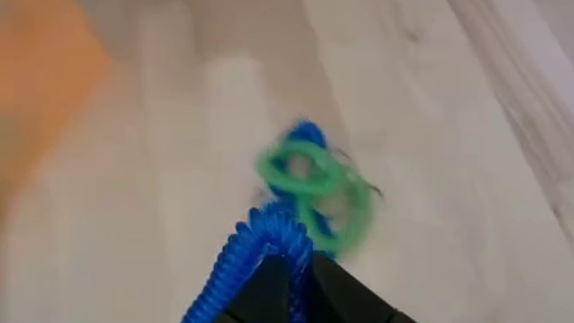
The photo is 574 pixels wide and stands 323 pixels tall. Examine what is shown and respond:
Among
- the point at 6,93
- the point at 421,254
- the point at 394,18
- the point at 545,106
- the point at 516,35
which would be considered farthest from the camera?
the point at 6,93

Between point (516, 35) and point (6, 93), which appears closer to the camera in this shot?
point (516, 35)

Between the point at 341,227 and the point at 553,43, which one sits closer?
the point at 341,227

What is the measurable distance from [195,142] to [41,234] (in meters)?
0.140

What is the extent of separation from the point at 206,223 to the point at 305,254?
20.7cm

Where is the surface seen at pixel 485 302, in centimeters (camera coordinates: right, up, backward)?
(10.7, -7.7, -24.9)

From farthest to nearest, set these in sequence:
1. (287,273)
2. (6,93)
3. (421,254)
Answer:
(6,93), (421,254), (287,273)

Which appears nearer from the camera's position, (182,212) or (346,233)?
(346,233)

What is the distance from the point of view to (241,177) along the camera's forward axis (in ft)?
1.021

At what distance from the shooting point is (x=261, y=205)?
0.299 m

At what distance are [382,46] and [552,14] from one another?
0.346 ft

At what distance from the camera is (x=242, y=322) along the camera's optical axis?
0.221 ft

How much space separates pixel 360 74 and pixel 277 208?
11.2 centimetres

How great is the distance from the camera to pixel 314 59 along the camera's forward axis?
0.340 m

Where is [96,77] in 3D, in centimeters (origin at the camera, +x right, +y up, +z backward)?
(-16.5, 7.3, -38.1)

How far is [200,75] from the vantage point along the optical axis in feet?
1.174

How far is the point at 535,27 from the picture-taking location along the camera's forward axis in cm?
31.4

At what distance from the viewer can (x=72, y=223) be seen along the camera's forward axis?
325 mm

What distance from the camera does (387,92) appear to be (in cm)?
31.6

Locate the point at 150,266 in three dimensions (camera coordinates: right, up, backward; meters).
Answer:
(-0.094, -0.072, -0.296)

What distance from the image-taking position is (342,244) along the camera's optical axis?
27.4cm

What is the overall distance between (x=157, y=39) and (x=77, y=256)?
7.63 inches

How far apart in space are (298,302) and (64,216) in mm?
301
